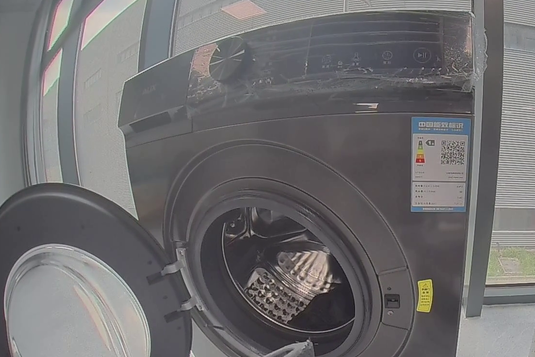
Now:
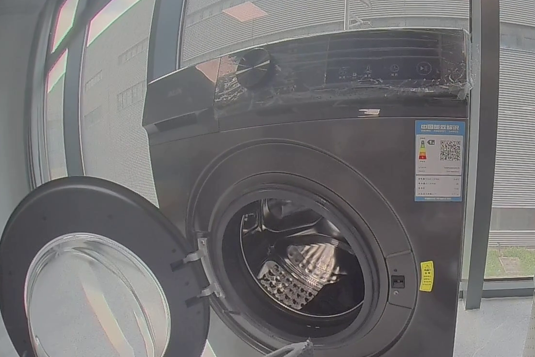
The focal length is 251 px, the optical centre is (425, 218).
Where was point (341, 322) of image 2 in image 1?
[332, 339]
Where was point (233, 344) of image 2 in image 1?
out of view
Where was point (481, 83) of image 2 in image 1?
[484, 83]
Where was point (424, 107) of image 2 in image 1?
[424, 101]
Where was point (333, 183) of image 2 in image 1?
[317, 190]
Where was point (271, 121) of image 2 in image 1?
[247, 119]
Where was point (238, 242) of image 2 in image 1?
[219, 252]
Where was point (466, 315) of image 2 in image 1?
[466, 323]
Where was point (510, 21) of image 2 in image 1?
[511, 21]
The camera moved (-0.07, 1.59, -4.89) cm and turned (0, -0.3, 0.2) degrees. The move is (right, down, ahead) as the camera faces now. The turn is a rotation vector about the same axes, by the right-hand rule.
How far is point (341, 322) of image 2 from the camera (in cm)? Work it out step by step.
In image 1: (332, 339)
Lens distortion: too large to triangulate
Depth by eye ≈ 48.6 cm
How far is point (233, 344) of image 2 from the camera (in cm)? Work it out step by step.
In image 1: out of view, so can't triangulate
Depth by eye ≈ 45.2 cm
